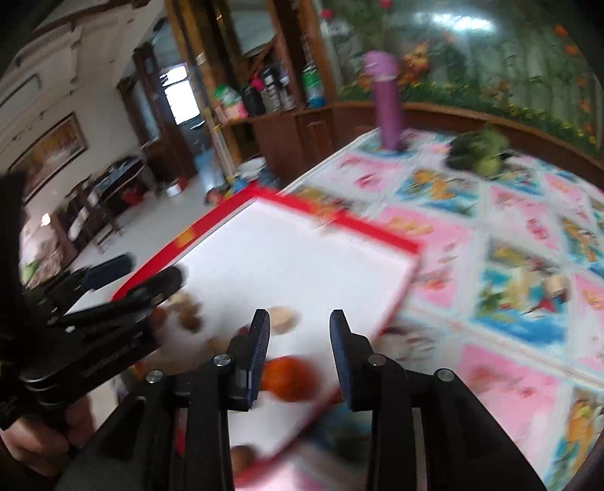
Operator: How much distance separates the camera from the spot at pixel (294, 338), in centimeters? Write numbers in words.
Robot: Eighteen centimetres
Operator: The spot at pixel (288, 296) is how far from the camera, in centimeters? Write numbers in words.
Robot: Twenty-two centimetres
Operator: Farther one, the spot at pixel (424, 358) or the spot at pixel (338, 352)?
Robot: The spot at pixel (424, 358)
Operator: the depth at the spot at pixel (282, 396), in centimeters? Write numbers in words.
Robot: Thirteen centimetres
